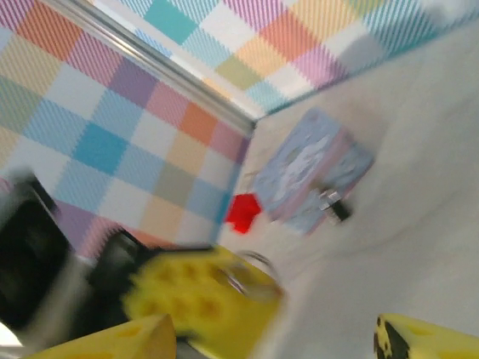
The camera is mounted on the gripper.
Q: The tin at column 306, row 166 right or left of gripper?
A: Right.
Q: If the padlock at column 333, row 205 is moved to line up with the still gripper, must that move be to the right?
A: No.
